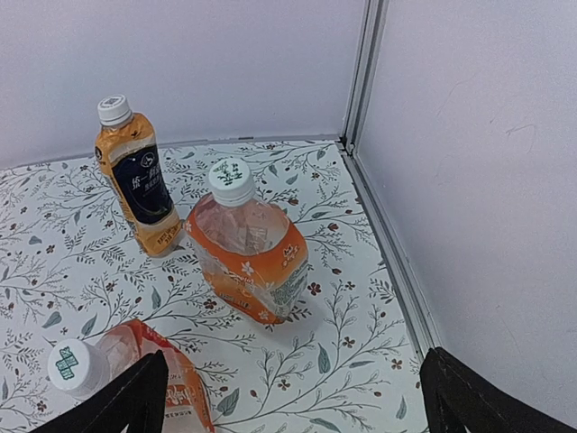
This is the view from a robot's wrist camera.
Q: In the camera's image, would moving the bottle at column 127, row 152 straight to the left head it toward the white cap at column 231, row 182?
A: no
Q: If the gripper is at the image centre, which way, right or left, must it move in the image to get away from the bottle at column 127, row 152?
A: right
